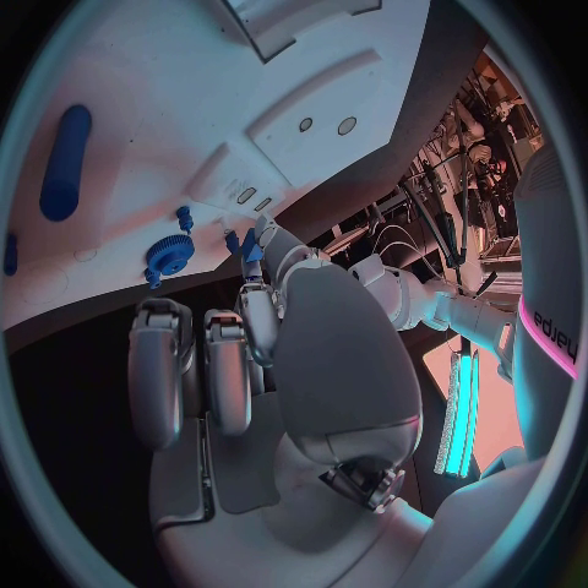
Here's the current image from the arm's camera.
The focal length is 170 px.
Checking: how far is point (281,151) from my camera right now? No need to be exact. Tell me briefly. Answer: I'd estimate 12 centimetres.
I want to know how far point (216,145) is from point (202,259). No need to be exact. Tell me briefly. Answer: roughly 19 centimetres
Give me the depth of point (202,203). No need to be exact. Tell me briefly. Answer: Close to 14 centimetres.
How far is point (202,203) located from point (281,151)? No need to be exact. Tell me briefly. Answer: It's about 9 centimetres.
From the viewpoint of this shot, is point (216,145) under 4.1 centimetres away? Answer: No.
